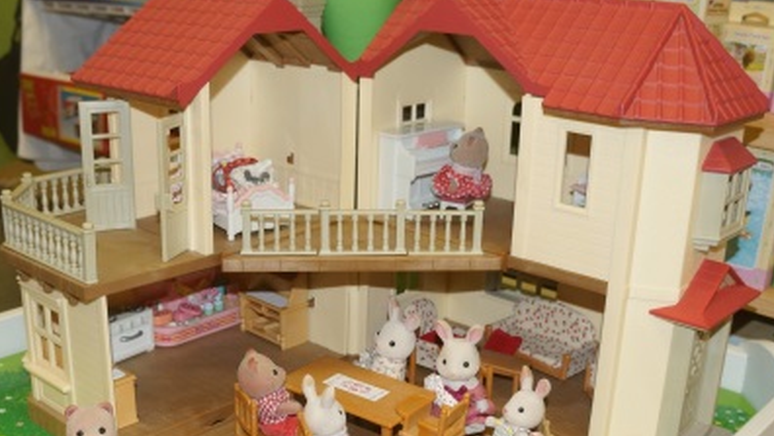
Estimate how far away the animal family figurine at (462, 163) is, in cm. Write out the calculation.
Endpoints: (467, 131), (467, 206)
Physical size ≈ 6.5 cm
Size in the image = 206 - 131 = 75 px
Focal length ≈ 730 px
Depth = focal length · physical size / size in the image = 730 · 6.5 / 75 = 63.3 cm
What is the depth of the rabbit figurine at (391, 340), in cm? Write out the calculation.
Endpoints: (413, 311), (378, 373)
Physical size ≈ 5.5 cm
Size in the image = √((413 - 378)² + (373 - 311)²) = 71 px
Depth = focal length · physical size / size in the image = 730 · 5.5 / 71 = 56.5 cm
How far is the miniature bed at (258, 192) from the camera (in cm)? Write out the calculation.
Endpoints: (232, 151), (232, 239)
Physical size ≈ 7.4 cm
Size in the image = 239 - 151 = 88 px
Depth = focal length · physical size / size in the image = 730 · 7.4 / 88 = 61.4 cm
